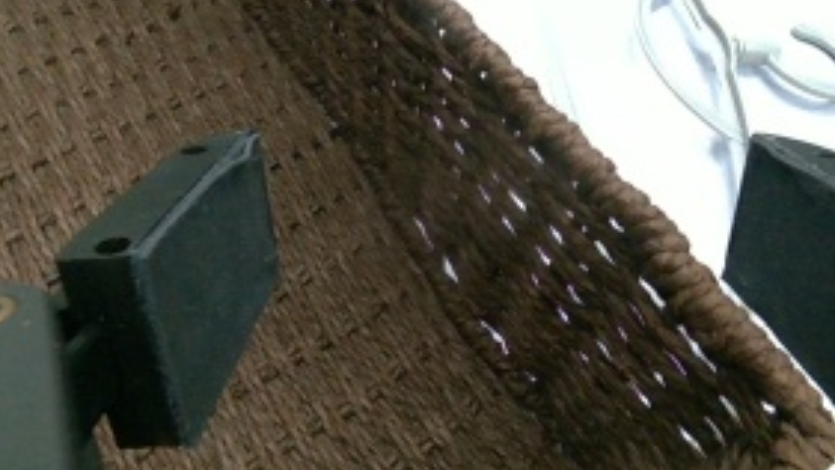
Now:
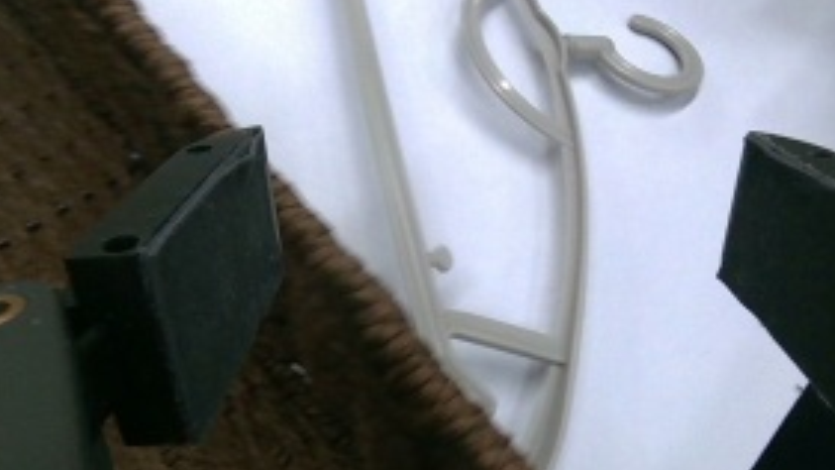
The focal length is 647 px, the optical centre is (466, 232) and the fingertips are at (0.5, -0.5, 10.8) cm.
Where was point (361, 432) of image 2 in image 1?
[567, 382]
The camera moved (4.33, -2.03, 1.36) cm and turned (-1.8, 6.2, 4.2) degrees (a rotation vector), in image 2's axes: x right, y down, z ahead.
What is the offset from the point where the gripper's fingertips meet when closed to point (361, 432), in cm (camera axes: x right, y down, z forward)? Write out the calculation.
Same point in image 1: (567, 382)
Lens distortion: small
With the camera's turn undone = (567, 382) rotated by (1.8, -6.2, -4.2) degrees = (506, 354)
Disparity in x = 506 - 361 = 145 px
Pixels from centre = 506 - 466 = 40 px
Depth = (focal length * move right - pixels from centre * move ahead) / disparity = (647 * 4.33 - 40 * 1.36) / 145 = (2801.51 - 54.4) / 145 = 2747.11 / 145 = 18.9 cm
Right of the camera = (x - centre x) * depth / focal length = (361 - 466) * 18.9 / 647 = -3.1 cm
Down from the camera = (y - centre y) * depth / focal length = (432 - 232) * 18.9 / 647 = 5.8 cm
From the fingertips = (right, down, depth) - fingertips = (-3.1, 5.8, 18.9) - (0.5, -0.5, 10.8) = (-3.6, 6.3, 8.1) cm
Between the fingers? no
